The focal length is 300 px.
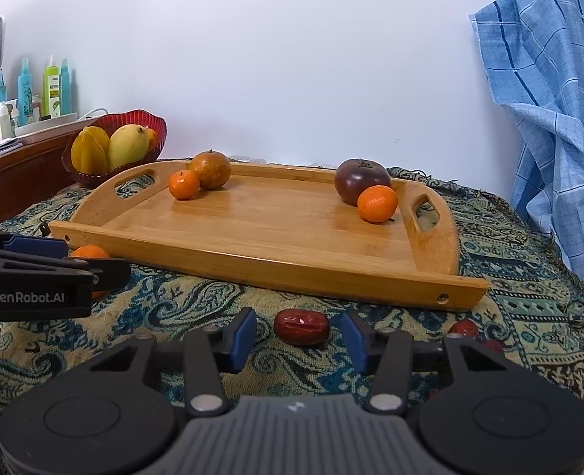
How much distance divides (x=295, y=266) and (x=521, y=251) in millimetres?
280

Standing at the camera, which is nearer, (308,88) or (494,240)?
(494,240)

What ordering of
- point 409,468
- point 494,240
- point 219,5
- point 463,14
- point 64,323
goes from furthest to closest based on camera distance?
point 219,5, point 463,14, point 494,240, point 64,323, point 409,468

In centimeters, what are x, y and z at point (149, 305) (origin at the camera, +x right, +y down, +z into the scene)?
(-9.6, 4.5, 18.8)

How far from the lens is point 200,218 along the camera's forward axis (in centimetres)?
29.2

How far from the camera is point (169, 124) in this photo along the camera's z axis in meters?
0.681

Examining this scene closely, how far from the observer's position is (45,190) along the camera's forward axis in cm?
46.3

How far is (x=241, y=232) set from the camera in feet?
0.881

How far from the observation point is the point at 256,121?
2.123ft

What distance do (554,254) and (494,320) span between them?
22.9 centimetres

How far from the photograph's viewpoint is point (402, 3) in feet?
1.562

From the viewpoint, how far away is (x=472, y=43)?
18.82 inches

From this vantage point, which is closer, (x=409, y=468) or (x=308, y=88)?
(x=409, y=468)

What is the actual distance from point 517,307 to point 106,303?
308 mm

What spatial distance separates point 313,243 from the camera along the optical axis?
256 mm

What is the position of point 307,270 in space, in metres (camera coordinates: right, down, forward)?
(0.010, 0.020, 0.191)

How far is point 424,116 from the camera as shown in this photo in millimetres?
576

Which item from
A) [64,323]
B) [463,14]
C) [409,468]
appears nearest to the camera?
[409,468]

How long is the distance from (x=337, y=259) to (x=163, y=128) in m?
0.469

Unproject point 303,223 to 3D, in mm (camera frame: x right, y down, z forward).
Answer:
(11, -13, 290)

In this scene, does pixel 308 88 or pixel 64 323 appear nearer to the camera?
pixel 64 323

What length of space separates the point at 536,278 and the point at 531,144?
0.426 meters

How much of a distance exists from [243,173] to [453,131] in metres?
0.464
